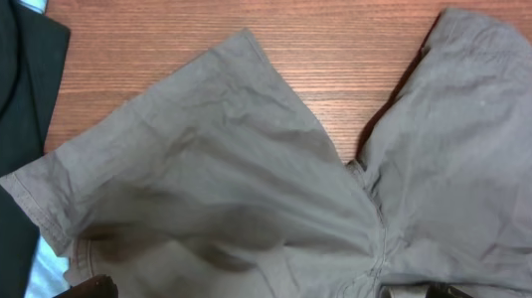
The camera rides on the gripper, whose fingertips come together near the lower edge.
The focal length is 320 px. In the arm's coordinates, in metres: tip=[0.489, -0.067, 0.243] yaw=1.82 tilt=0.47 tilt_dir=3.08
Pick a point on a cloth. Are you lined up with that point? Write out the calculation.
Cloth: pixel (272, 249)
Going straight down, the gripper lands at: (235, 207)
Error right in the picture ≈ 0.037 m
Error up in the picture ≈ -0.039 m
Picture right, in the arm's axes = (cos(yaw), sin(yaw)) = (cos(1.82), sin(1.82)) = (-0.247, 0.969)
Picture up, in the arm's axes = (-sin(yaw), cos(yaw)) = (-0.969, -0.247)
Move = error right × picture right + error up × picture up = 0.037 × (-0.247, 0.969) + (-0.039) × (-0.969, -0.247) = (0.029, 0.045) m
New position = tip + move = (0.489, -0.067) + (0.029, 0.045) = (0.518, -0.022) m
Distance to move = √(0.029² + 0.045²) = 0.054 m
Lined up (within 0.02 m)? 0.054 ≥ 0.02, so no
